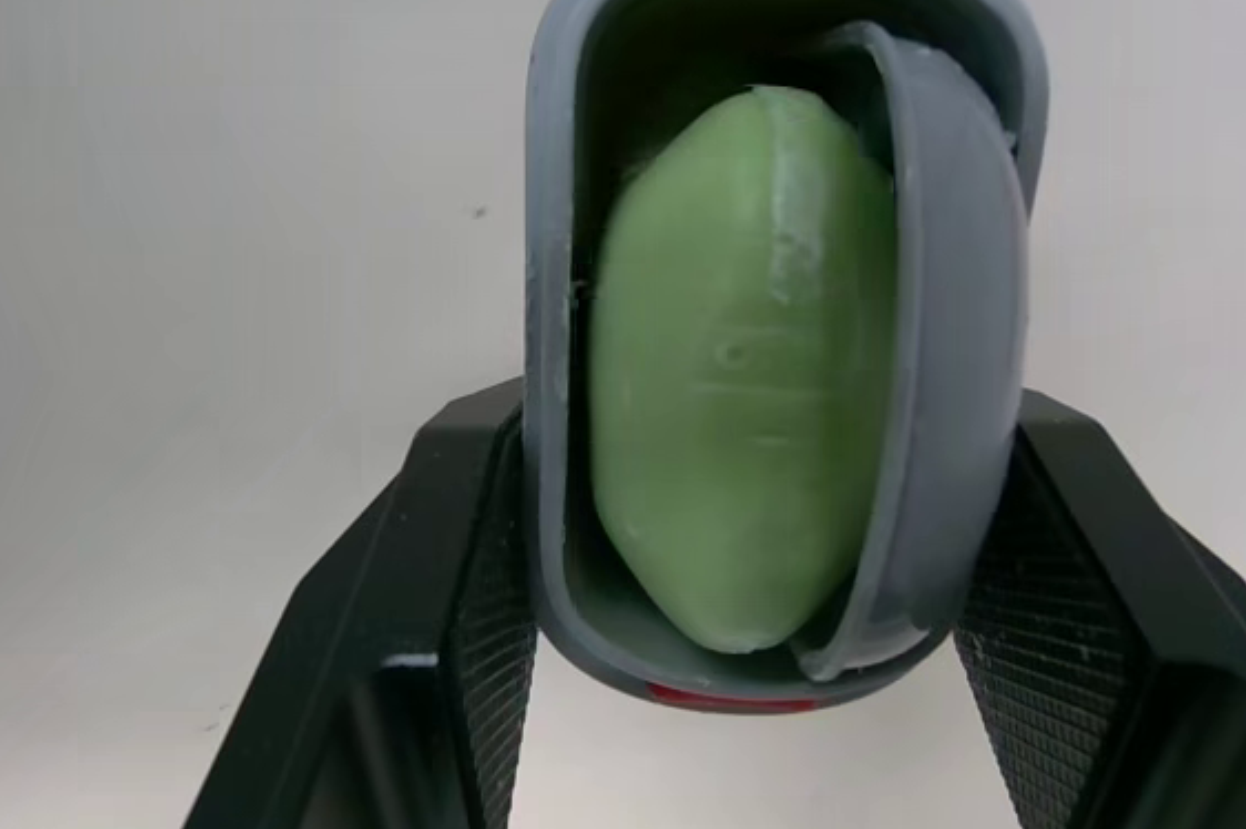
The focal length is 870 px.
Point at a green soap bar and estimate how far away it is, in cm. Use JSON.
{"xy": [743, 371], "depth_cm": 6.2}
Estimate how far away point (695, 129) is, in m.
0.065
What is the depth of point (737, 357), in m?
0.062
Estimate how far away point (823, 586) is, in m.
0.067
